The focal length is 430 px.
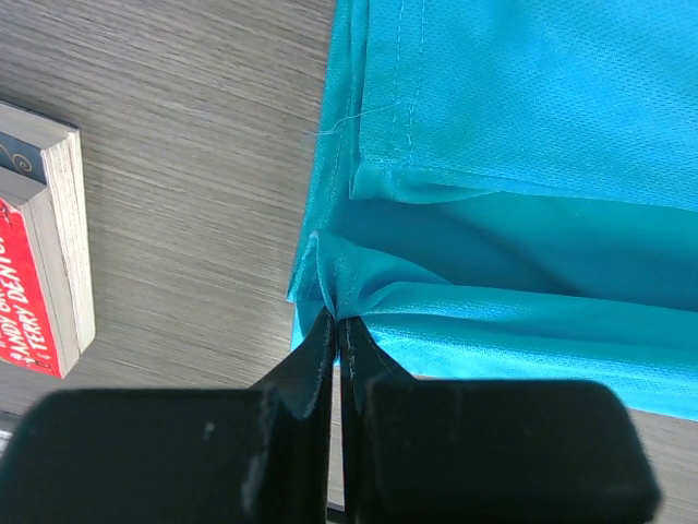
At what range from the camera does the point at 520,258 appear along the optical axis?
18.7cm

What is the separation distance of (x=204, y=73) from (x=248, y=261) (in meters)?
0.09

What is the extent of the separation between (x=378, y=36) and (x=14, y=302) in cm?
20.7

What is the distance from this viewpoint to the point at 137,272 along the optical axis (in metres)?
0.23

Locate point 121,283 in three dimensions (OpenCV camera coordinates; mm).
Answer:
(-129, 11, 240)

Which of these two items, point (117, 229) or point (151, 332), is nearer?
point (117, 229)

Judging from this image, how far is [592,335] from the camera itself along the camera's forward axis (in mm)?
177

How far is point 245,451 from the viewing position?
0.03 meters

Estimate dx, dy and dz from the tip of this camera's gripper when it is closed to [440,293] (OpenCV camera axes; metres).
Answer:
(0.039, -0.007, 0.020)

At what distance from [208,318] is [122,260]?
0.06 metres

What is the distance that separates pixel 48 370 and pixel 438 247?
8.98 inches

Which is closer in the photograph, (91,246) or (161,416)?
(161,416)

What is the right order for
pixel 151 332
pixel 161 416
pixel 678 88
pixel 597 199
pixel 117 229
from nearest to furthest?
pixel 161 416 < pixel 678 88 < pixel 597 199 < pixel 117 229 < pixel 151 332

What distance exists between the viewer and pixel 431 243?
18.4cm

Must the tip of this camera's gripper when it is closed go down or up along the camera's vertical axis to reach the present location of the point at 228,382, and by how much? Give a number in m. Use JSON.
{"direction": "down", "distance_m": 0.060}

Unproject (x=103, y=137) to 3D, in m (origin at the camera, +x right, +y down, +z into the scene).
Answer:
(-0.108, -0.056, 0.185)

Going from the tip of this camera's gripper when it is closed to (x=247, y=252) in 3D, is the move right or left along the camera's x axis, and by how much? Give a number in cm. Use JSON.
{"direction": "left", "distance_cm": 4.8}

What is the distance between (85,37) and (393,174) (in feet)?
0.42

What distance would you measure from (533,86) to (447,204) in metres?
0.05

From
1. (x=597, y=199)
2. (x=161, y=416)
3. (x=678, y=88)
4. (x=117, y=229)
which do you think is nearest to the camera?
(x=161, y=416)

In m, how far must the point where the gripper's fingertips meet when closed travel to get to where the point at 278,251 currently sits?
0.07

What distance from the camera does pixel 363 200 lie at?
0.577 feet

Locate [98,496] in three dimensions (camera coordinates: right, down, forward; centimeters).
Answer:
(-1.7, 1.5, 2.8)

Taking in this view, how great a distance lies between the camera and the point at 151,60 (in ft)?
0.53

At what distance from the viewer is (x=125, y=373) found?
11.56 inches

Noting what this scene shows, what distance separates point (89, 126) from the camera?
7.20 inches
